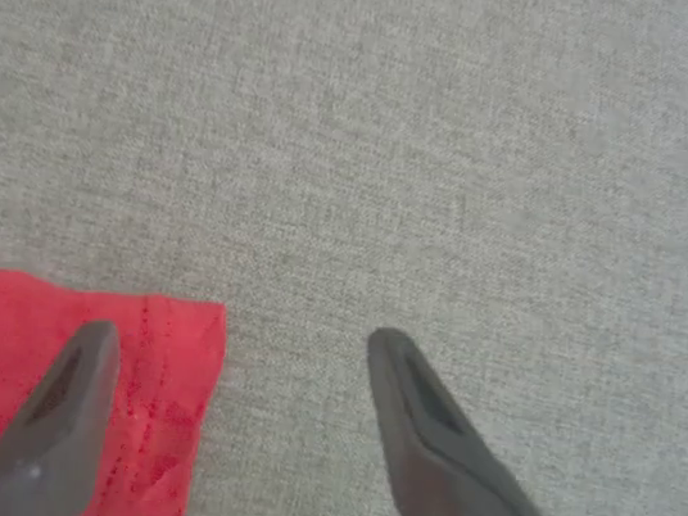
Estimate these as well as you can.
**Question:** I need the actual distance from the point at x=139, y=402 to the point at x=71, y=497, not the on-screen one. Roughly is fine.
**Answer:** Around 2 in, point to point.

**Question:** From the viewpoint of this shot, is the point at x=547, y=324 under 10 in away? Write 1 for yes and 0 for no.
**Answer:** 1

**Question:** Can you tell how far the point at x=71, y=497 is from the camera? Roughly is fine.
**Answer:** 3 in.

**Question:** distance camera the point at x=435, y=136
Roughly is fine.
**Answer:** It's roughly 7 in from the lens.

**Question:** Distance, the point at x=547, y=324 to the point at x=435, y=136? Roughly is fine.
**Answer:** Approximately 2 in.

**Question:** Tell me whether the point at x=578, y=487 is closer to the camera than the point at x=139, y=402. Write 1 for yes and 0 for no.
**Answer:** 0

